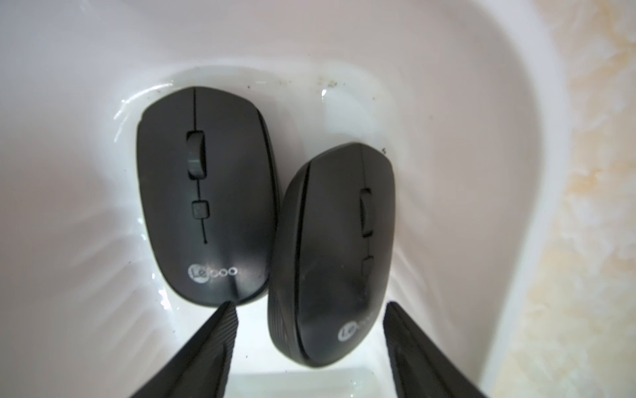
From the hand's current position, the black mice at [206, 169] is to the left.
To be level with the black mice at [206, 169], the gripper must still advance 0.015 m.
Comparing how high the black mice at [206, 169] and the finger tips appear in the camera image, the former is higher.
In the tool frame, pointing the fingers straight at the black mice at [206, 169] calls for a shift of 0.040 m left and 0.057 m up.
